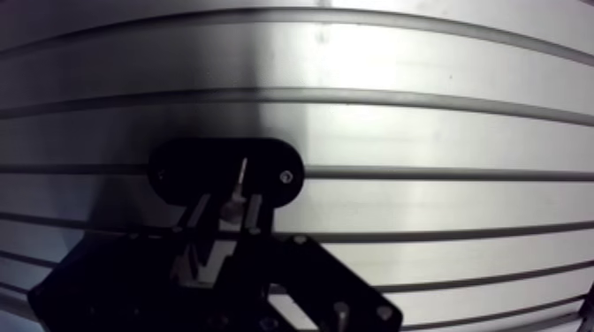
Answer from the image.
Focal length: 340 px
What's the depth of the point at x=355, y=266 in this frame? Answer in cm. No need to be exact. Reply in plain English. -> Roughly 25 centimetres from the viewpoint.
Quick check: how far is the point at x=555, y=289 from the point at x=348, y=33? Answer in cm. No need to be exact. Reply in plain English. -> They're about 32 centimetres apart.
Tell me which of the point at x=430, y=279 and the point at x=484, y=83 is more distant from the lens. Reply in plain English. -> The point at x=430, y=279.
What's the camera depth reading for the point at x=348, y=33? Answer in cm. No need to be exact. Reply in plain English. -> Roughly 19 centimetres.
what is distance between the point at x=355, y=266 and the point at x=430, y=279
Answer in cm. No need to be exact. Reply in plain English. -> approx 7 centimetres
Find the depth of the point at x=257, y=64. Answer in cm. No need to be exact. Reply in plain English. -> The point at x=257, y=64 sits about 20 centimetres away.
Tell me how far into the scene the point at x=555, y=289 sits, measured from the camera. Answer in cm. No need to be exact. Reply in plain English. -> The camera is 26 centimetres from the point at x=555, y=289.
